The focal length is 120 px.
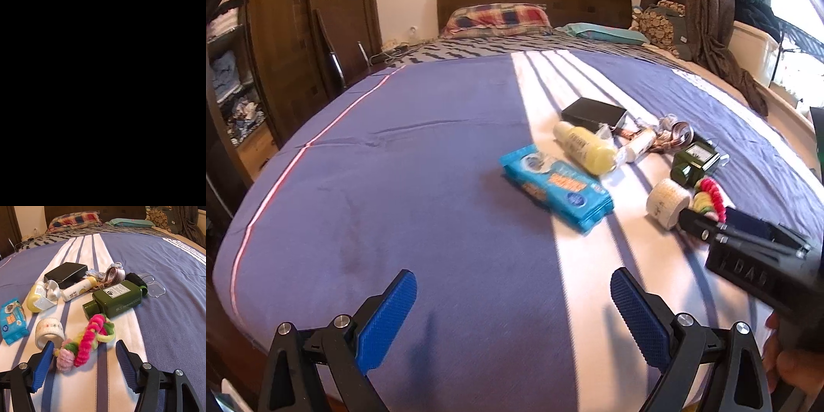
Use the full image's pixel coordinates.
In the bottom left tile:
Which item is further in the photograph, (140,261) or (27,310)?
(140,261)

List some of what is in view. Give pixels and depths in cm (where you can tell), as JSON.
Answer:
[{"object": "blue wipes pack", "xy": [13, 320], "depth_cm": 14.4}, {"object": "green bottle", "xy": [116, 299], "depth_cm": 14.9}, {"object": "black box", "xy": [66, 274], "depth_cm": 22.2}, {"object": "yellow bottle", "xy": [38, 297], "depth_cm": 16.0}, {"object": "white tube", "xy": [78, 288], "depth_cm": 19.4}, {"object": "pink-green fuzzy ring toy", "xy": [86, 341]}]

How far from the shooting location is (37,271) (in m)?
0.31

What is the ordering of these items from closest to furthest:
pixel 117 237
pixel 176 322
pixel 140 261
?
pixel 176 322 < pixel 140 261 < pixel 117 237

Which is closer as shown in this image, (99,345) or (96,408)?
(96,408)

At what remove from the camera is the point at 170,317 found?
0.489 ft

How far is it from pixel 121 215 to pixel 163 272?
1.65 metres

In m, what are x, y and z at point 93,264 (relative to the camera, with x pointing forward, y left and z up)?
(0.296, 0.022, 0.116)

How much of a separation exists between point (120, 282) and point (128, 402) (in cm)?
15.5

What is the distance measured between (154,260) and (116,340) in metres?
0.28

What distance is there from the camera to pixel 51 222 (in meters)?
1.11

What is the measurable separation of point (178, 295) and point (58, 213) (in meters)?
1.87

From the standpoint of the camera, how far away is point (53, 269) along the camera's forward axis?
0.25 m

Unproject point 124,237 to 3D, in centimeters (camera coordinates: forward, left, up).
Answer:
(55.5, -12.8, 37.9)

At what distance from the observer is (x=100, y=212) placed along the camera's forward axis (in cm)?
128.5

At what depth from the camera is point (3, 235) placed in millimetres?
975

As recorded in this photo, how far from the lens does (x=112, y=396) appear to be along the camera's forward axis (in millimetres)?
86

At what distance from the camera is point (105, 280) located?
0.656 feet
